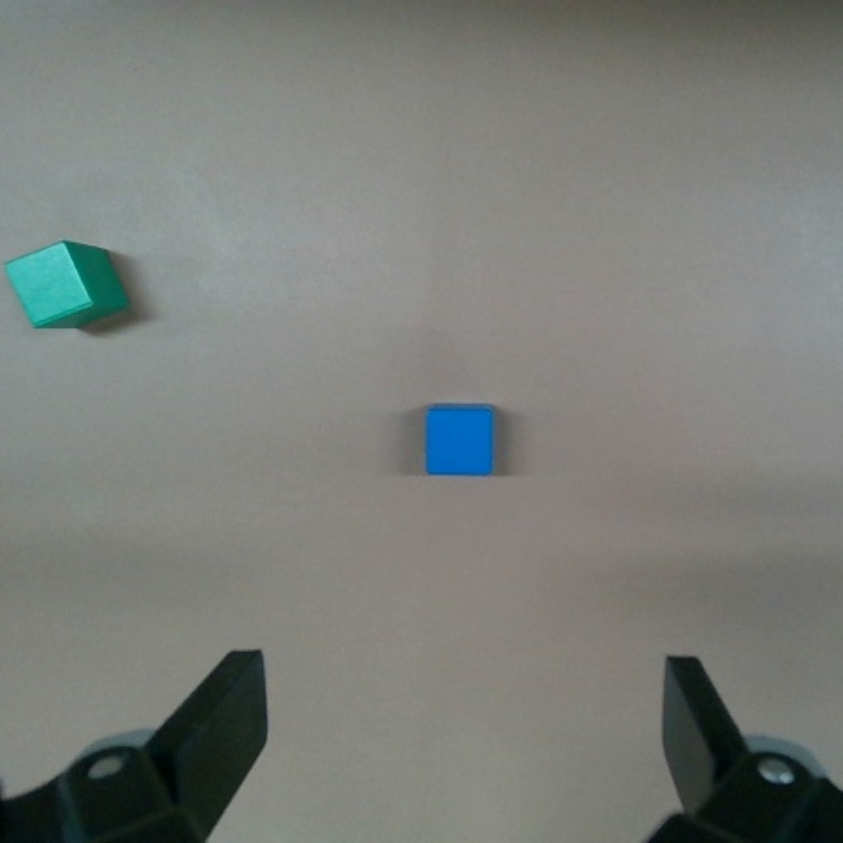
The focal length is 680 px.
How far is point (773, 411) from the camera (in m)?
0.559
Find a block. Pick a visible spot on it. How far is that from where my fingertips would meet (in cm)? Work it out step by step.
Where the fingertips would meet: pixel (472, 672), depth ≈ 16.4 cm
Block: pixel (65, 281), depth ≈ 48.4 cm
Ahead = object depth - fingertip depth = 48.4 - 16.4 = 32.0 cm
Right of the fingertips ≈ -31.4 cm
Down from the fingertips ≈ -16.2 cm
Distance = sqrt(ahead^2 + right^2 + down^2) = sqrt(32.0^2 + (-31.4)^2 + (-16.2)^2) = 47.7 cm
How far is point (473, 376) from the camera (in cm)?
54.8
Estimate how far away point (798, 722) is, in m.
0.599
